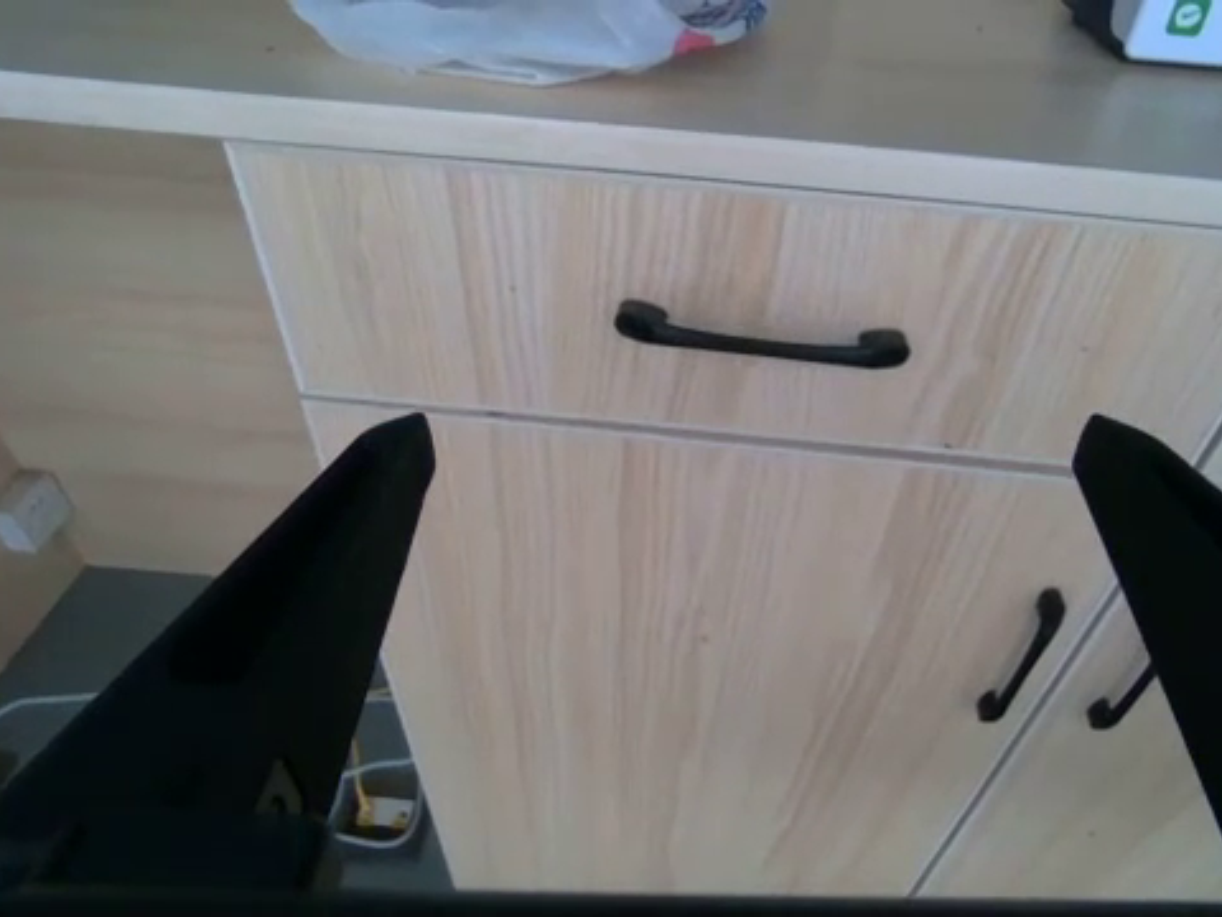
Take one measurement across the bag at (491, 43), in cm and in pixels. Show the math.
True size ≈ 16.4 cm
Opposite edges: (329, 43), (729, 43)
Apparent size = 729 - 329 = 400 px
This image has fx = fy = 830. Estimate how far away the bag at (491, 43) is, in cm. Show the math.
Depth = focal length × true size / apparent size = 830 × 16.4 / 400 = 34.0 cm
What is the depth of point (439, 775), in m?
0.69
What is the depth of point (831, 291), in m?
0.36
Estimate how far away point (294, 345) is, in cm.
39.7
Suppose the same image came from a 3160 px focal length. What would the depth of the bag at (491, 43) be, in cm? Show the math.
Depth = focal length × true size / apparent size = 3160 × 16.4 / 400 = 129.6 cm
